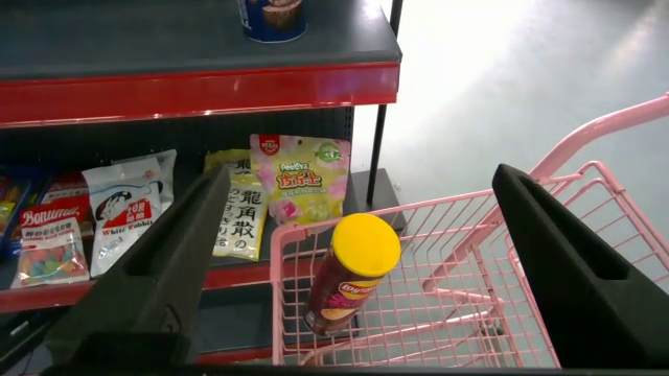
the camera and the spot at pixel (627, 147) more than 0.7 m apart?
Yes.
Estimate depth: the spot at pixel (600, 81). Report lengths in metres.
1.86 m.
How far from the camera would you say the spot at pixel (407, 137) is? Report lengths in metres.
1.61 m.
